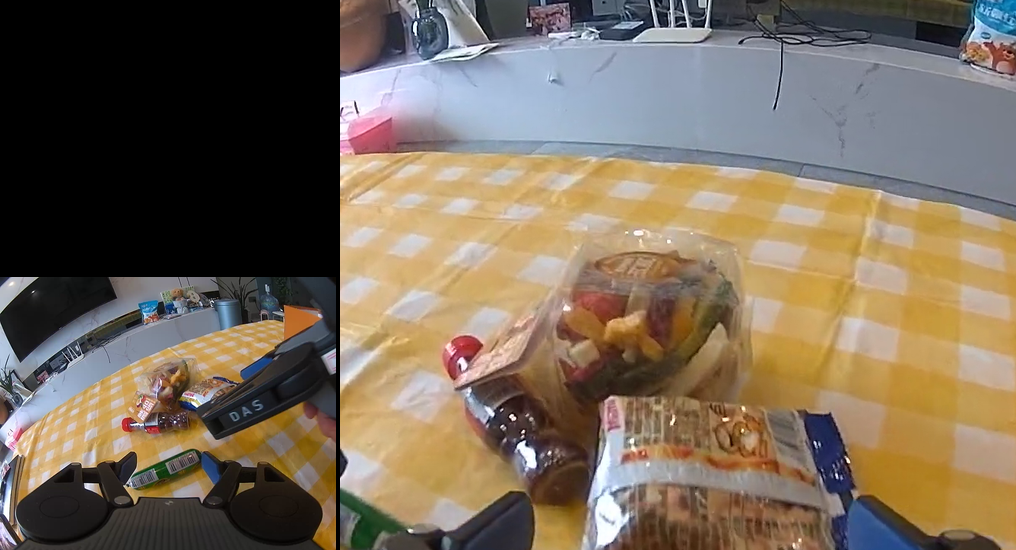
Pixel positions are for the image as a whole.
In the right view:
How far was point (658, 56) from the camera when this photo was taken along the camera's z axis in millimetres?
1406

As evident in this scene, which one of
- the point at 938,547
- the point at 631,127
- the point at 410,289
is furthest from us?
the point at 631,127

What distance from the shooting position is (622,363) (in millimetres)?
197

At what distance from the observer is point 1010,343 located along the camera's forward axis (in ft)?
0.839

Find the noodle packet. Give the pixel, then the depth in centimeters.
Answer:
(713, 509), 15.1 centimeters

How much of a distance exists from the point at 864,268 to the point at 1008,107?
112.3 cm

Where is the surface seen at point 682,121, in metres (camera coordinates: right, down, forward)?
(0.011, -0.406, 1.478)

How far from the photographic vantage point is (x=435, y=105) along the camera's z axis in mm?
1750

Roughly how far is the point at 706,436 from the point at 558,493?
0.061m

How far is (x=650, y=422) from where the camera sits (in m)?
0.175

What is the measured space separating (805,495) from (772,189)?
27.3cm

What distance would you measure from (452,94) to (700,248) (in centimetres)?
174.8

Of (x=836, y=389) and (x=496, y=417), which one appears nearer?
(x=496, y=417)

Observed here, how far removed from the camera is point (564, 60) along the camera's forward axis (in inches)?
59.42

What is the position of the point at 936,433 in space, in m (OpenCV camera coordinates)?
(0.108, 0.063, 0.213)

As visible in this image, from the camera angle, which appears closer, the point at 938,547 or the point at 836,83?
the point at 938,547

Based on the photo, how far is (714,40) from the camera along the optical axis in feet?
4.535

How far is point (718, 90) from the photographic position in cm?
139.7
